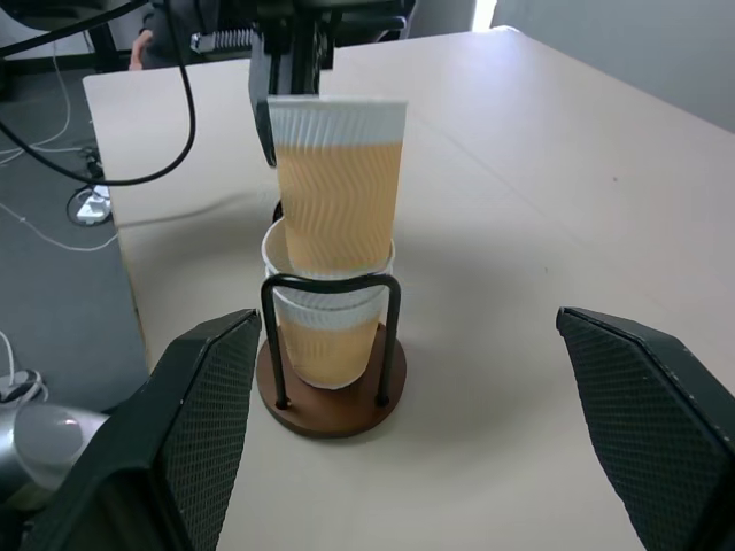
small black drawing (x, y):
not in frame
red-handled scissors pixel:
not visible
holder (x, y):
(330, 390)
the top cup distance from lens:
0.191m
